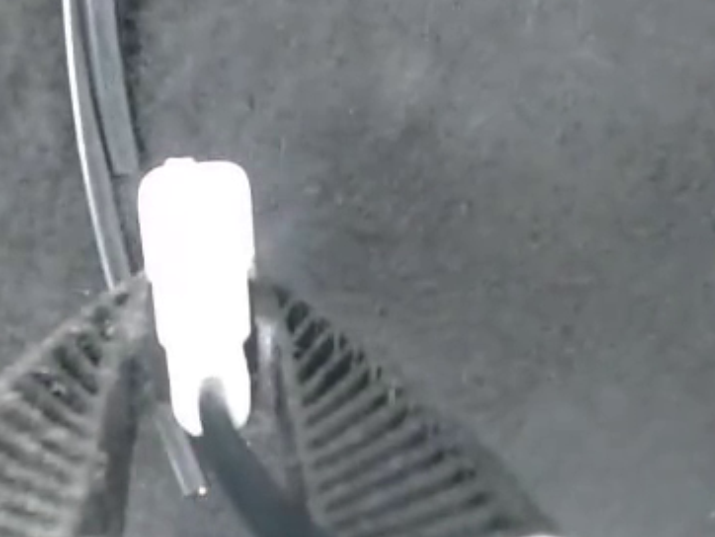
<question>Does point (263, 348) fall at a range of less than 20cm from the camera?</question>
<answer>yes</answer>
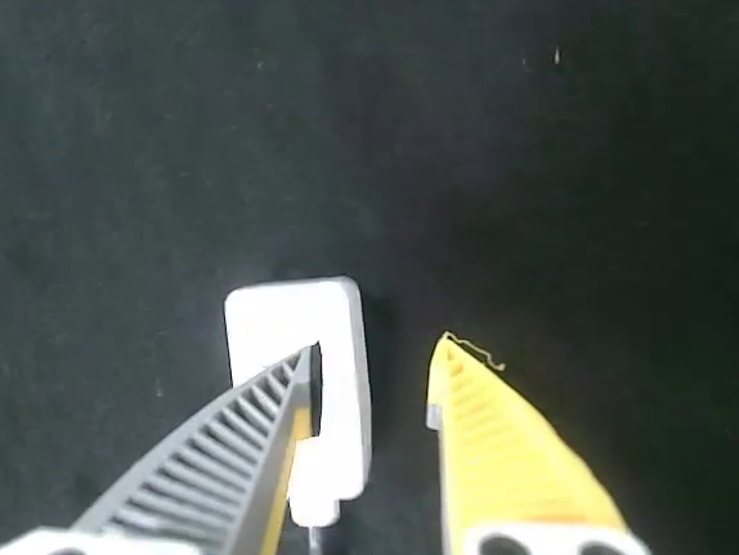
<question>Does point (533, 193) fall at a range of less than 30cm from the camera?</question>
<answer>yes</answer>
